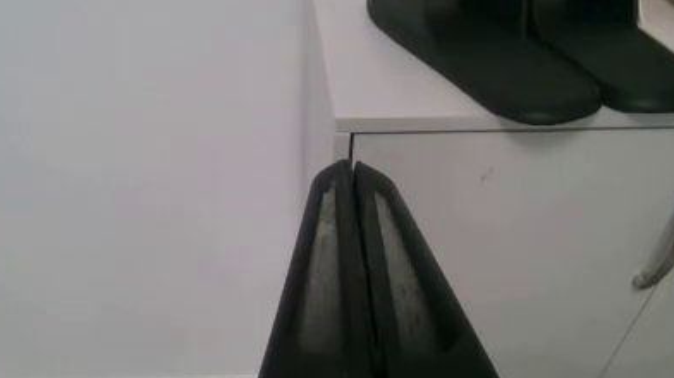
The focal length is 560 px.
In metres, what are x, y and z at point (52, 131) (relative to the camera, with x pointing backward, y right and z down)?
(-0.555, -0.290, -0.059)

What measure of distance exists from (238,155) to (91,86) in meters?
0.159

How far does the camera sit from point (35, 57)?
1.670ft

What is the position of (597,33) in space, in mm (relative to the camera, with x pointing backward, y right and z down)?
(-357, 159, -96)

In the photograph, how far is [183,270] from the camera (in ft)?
2.248

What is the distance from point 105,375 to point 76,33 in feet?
1.706

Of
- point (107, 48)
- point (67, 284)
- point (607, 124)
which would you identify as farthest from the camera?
point (67, 284)

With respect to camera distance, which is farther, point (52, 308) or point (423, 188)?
point (52, 308)

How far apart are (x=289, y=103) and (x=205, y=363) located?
0.439m

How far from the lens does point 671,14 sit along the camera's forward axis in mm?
394

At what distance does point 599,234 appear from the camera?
14.50 inches

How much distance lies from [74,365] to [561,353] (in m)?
0.654

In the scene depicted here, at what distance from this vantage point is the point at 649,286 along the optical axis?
1.305 feet

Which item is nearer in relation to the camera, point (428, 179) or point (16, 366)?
point (428, 179)

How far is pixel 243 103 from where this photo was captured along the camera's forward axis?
1.841 feet

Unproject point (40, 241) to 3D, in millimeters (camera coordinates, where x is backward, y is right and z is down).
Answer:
(-634, -347, 61)

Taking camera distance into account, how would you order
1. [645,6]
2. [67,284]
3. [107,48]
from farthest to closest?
[67,284] > [107,48] > [645,6]

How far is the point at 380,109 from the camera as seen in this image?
0.294 m

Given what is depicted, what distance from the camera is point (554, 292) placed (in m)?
0.400

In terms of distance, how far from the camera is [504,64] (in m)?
0.320

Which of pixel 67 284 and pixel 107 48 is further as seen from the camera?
pixel 67 284

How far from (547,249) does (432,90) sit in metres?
0.137

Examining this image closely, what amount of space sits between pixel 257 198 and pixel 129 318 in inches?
10.47
